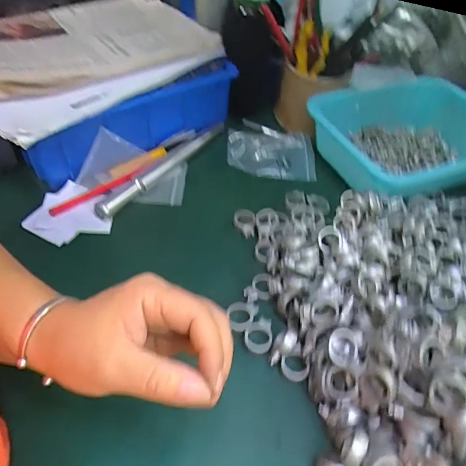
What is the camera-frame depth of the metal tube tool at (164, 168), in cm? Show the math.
Opposite edges: (97, 215), (224, 125)
True size parallel to the image plane ~ 20.5 cm
Size in the image = sqrt((224 - 97)**2 + (215 - 125)**2) = 156 px
Focal length ~ 390 px
Depth = focal length * true size / size in the image = 390 * 20.5 / 156 = 51.2 cm
